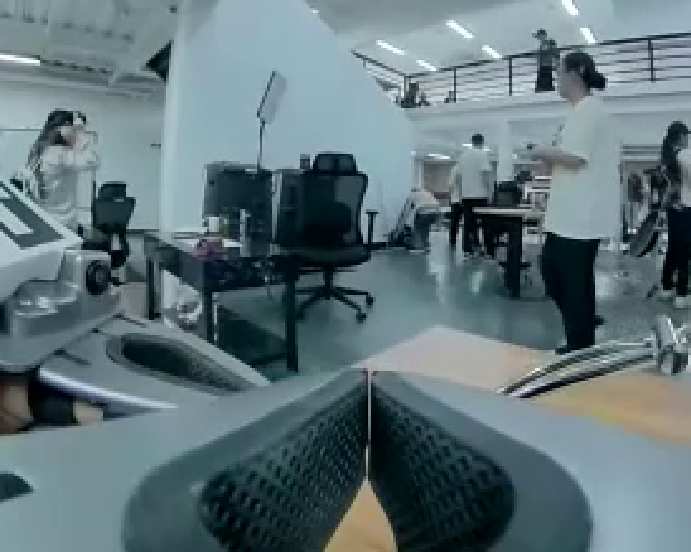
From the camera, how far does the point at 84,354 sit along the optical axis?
0.144 m

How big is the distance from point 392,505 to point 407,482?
0.014 m

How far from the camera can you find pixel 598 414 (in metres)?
0.637

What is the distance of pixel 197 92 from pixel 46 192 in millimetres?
1361

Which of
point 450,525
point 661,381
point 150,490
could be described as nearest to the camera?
point 150,490

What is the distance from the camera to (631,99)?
13.686 feet

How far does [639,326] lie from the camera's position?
2349mm

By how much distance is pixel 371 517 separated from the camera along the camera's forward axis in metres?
0.476

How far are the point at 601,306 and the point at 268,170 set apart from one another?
122.18 inches

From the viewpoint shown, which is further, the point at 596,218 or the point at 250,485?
the point at 596,218

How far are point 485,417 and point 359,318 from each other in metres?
2.689

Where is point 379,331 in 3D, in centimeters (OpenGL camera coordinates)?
(22.3, -37.4, -257.3)

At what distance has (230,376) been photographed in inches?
7.62

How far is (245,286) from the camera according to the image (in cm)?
175.9

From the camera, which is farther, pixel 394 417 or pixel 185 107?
pixel 185 107

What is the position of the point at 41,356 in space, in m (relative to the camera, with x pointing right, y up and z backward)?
(-0.114, -0.035, -0.127)

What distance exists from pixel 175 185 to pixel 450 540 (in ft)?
10.605

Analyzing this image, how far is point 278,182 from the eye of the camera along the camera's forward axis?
3.366 meters

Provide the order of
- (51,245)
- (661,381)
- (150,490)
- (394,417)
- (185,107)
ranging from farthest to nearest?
(185,107), (661,381), (51,245), (394,417), (150,490)

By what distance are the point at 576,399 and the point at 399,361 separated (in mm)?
404

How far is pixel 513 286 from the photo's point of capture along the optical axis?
302.9 cm

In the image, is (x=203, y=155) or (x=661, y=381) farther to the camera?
(x=203, y=155)

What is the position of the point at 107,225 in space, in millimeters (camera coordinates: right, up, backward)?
(-2332, 411, -3423)
